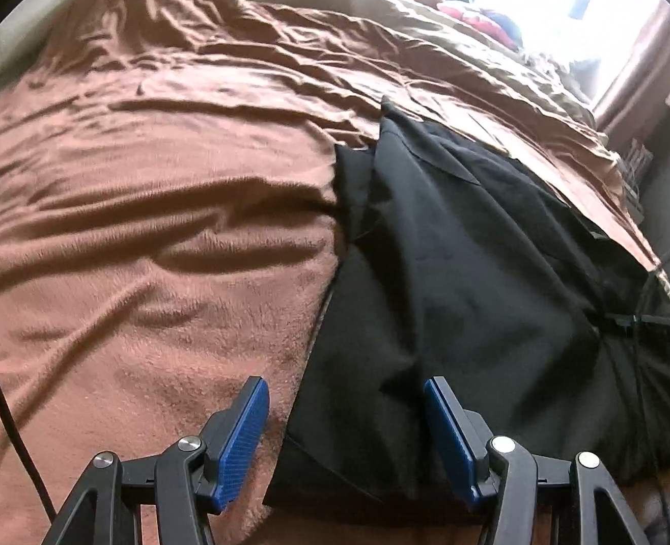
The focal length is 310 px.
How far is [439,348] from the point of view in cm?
13.9

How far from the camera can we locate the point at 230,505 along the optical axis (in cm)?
9.0

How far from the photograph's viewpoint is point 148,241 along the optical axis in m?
0.153

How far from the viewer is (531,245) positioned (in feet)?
0.665

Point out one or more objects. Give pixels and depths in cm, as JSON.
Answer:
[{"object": "brown blanket", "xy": [137, 231], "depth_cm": 15.1}]

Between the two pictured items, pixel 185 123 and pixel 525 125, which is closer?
pixel 185 123

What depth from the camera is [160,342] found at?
0.127 metres

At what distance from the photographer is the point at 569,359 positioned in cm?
15.4

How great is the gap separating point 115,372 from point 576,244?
35.9 centimetres

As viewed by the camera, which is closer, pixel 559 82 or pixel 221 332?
pixel 221 332

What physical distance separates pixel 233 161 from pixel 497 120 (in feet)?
2.079

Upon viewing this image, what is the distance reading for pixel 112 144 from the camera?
201 mm

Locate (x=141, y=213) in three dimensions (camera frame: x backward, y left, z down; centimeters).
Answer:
(-15.8, 11.4, -3.7)

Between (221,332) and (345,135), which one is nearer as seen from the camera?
(221,332)

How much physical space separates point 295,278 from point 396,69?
63.4 centimetres

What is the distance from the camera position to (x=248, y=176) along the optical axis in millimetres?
183

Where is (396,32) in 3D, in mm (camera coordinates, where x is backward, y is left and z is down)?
(-615, -150, -617)

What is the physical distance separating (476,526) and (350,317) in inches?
4.88
